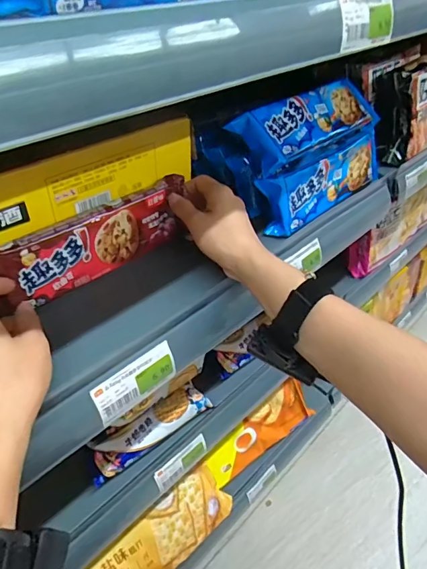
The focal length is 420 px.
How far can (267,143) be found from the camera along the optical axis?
0.454 meters

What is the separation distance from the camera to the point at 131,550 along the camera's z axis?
24.17 inches

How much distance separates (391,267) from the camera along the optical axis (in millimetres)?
869

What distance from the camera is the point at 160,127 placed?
0.430 metres

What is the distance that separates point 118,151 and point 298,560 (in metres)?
0.827

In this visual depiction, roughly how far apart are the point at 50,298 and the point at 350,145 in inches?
15.61

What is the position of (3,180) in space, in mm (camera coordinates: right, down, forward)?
(-172, -86, 348)

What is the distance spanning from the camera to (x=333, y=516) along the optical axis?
884 millimetres

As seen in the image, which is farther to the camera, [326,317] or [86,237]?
[86,237]

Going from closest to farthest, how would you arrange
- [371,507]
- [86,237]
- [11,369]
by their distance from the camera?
[11,369] → [86,237] → [371,507]

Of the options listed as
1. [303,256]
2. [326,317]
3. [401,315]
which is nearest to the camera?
[326,317]

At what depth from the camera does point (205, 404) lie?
57.0cm

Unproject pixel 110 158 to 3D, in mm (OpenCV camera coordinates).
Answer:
(-99, -121, 407)

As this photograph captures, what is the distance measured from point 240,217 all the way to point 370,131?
28.1 centimetres

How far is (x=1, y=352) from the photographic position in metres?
0.282

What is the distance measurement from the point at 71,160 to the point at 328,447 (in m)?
0.861

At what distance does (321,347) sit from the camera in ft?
1.125

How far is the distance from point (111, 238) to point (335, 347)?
23.6 cm

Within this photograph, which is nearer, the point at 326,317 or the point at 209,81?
the point at 209,81

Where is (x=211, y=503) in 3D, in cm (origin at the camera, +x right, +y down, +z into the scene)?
(-0.3, 35.5, 68.5)

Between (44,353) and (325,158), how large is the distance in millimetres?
384

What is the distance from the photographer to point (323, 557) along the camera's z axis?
0.830 m

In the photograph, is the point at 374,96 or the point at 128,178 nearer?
the point at 128,178
